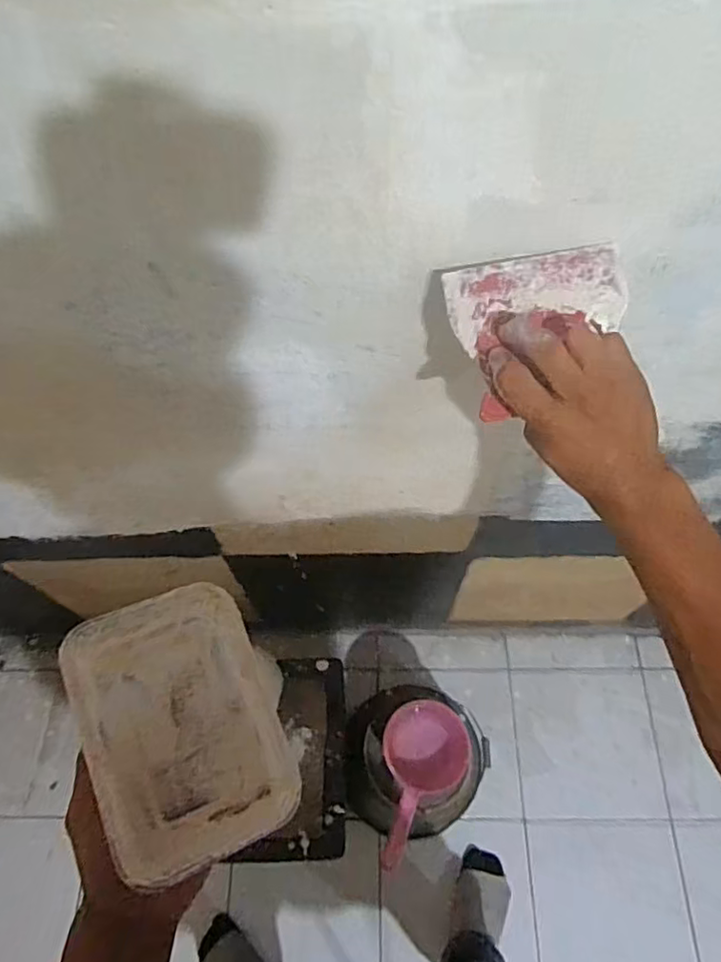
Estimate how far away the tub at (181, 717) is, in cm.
42.9
